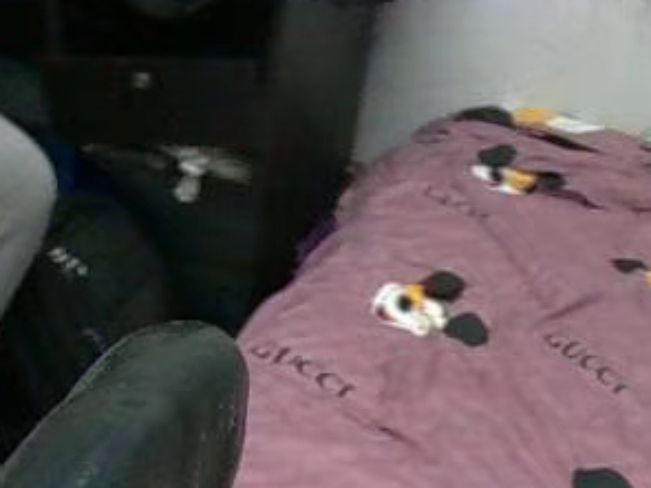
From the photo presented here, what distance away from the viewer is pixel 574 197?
118.7cm

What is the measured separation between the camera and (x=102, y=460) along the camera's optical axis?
71mm

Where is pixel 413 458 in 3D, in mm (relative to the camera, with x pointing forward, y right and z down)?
(690, 67, 166)

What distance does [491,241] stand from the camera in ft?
3.415

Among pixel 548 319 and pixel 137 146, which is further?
pixel 137 146

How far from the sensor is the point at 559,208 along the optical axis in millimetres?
1153

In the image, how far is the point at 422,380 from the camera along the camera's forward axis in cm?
78.7

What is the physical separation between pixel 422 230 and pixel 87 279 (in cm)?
42.7

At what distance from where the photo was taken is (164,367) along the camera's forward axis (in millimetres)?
87

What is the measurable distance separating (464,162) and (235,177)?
12.05 inches

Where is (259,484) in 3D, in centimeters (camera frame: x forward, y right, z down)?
(64.9, -4.7, 17.2)

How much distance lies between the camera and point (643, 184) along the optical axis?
1.216 meters

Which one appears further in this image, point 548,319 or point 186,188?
point 186,188

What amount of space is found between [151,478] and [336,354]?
0.745 m

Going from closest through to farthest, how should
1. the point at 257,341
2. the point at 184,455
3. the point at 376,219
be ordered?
1. the point at 184,455
2. the point at 257,341
3. the point at 376,219

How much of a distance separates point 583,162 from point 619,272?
0.898 feet

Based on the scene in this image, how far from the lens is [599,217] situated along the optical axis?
1149mm

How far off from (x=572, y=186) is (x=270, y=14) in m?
0.451

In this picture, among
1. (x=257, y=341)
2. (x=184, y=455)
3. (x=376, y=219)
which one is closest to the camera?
(x=184, y=455)

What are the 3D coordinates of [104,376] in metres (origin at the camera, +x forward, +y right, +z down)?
(0.087, -0.020, 0.012)

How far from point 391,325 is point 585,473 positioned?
25.2 cm

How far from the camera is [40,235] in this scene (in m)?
1.014

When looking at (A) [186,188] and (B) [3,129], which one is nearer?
(B) [3,129]
